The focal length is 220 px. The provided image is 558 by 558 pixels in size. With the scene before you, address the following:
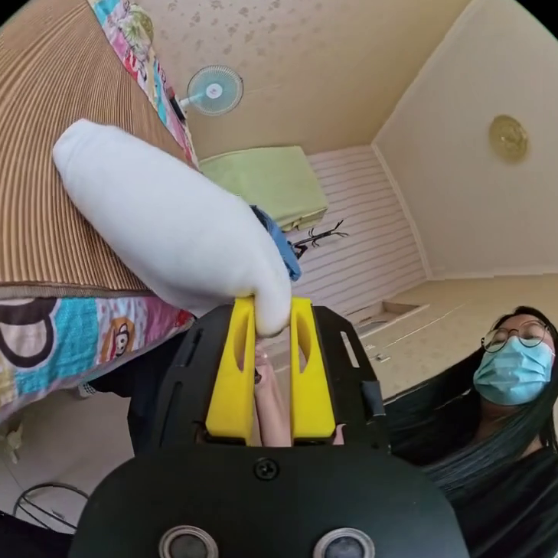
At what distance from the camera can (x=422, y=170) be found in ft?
6.416

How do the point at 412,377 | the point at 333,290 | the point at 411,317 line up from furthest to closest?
the point at 333,290, the point at 411,317, the point at 412,377

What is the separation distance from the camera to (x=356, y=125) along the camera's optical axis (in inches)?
85.02

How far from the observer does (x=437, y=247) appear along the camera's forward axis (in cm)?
224.8

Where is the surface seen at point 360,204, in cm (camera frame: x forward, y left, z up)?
(263.9, -105.1, 98.3)

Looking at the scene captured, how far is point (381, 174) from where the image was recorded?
266.3 centimetres

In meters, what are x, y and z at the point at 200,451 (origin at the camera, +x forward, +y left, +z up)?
(0.044, 0.021, -0.045)

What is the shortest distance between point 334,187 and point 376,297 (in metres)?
1.516

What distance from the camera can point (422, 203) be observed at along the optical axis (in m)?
2.230

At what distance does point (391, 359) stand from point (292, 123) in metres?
2.317

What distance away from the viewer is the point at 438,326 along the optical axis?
1.278m

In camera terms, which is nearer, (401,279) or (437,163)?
(437,163)

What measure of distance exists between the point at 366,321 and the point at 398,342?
1.229 m

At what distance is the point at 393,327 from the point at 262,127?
2.248 m

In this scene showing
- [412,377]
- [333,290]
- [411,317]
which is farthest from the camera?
[333,290]

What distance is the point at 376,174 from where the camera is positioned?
2660mm

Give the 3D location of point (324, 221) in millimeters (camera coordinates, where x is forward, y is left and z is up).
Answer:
(2611, -556, 717)

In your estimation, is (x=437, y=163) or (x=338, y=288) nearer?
(x=437, y=163)

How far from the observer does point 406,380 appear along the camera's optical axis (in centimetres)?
92.2

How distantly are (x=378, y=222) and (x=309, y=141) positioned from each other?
1.339 m

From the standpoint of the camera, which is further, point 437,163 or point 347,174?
point 347,174

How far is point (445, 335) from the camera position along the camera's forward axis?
1123 millimetres

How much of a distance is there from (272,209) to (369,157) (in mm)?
1764
